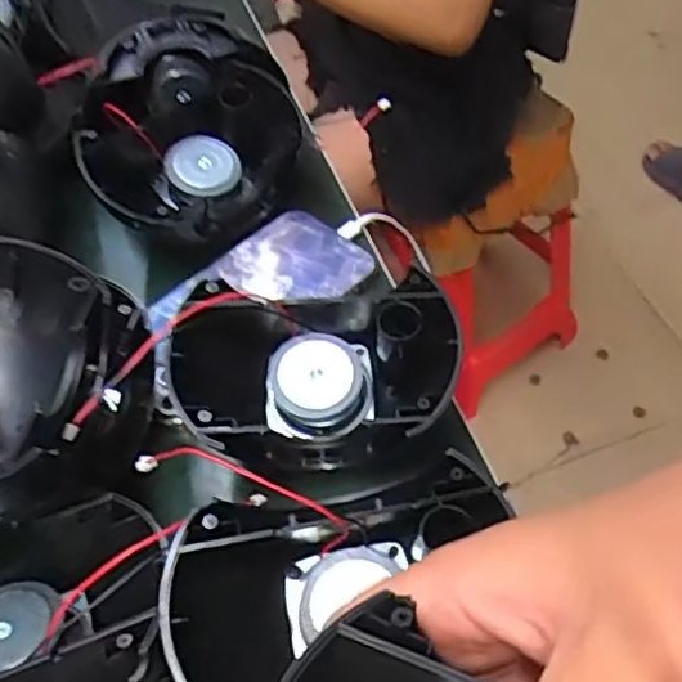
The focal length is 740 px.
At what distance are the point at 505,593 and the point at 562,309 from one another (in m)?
1.118

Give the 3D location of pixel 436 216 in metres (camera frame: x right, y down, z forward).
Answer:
(0.121, -0.153, 0.911)

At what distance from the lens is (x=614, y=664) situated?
0.153 m

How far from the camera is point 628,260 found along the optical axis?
4.397 feet

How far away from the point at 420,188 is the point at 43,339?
1.992 feet

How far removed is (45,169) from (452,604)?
0.352 m

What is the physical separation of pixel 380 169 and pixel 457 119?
10.6 cm

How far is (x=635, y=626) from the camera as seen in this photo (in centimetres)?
15.6

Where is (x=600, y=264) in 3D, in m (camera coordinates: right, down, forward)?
(0.479, -0.140, 1.321)

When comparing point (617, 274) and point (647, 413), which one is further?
point (617, 274)

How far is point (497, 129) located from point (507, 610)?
77.0 cm

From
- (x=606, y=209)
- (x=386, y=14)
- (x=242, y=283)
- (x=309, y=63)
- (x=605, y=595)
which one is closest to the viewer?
(x=605, y=595)

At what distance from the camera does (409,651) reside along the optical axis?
0.557 ft

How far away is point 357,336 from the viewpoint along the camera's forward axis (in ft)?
1.289

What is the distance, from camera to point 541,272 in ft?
4.479

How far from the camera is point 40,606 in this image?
304 millimetres

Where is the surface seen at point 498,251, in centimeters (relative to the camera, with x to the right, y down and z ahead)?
(28.6, -16.0, 130.6)

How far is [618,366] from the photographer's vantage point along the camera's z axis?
1243mm

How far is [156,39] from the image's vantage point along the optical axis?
483 mm

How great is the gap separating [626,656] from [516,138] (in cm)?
81.4

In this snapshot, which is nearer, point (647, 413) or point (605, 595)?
point (605, 595)

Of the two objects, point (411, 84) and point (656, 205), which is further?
point (656, 205)

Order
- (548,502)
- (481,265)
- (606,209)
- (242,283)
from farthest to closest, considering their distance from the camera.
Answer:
1. (606,209)
2. (481,265)
3. (548,502)
4. (242,283)
